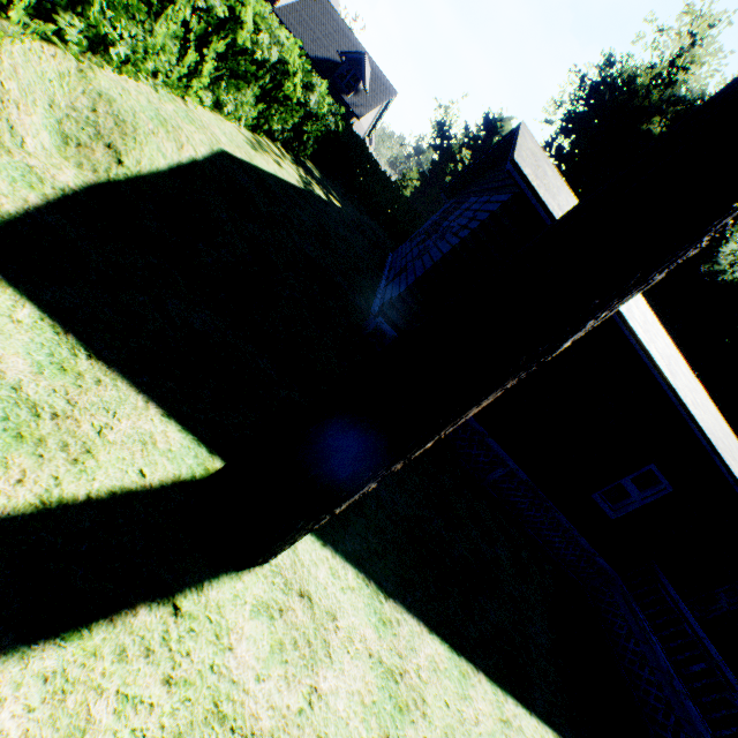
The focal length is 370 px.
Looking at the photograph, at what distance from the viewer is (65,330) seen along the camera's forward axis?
331cm

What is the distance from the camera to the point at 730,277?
32688 mm

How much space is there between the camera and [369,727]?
318 centimetres

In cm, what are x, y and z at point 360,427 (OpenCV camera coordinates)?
(-6, 40, 252)

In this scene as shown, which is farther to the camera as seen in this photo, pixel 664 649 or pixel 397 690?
pixel 664 649

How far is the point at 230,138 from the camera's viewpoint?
835 cm

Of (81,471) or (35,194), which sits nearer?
(81,471)

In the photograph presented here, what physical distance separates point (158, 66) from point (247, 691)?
8560mm

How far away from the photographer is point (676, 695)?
7.96 m

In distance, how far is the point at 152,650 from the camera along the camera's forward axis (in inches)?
93.5

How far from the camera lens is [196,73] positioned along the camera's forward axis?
7277 millimetres

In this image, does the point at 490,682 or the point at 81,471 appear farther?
the point at 490,682

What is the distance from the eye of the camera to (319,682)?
309 centimetres

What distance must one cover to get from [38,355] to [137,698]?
8.42 feet

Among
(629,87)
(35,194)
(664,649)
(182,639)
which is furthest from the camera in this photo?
(629,87)

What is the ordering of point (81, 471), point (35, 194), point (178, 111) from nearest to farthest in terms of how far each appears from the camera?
point (81, 471) → point (35, 194) → point (178, 111)

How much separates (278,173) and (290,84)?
2.91 m

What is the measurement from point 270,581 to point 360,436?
185 cm

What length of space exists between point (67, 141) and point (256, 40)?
523cm

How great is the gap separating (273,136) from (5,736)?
1431 centimetres

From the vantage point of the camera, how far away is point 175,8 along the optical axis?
18.5 ft

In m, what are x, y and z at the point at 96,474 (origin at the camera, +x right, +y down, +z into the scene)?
(-2.05, 0.79, 2.77)

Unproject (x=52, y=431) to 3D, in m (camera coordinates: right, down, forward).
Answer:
(-2.33, 0.46, 2.72)
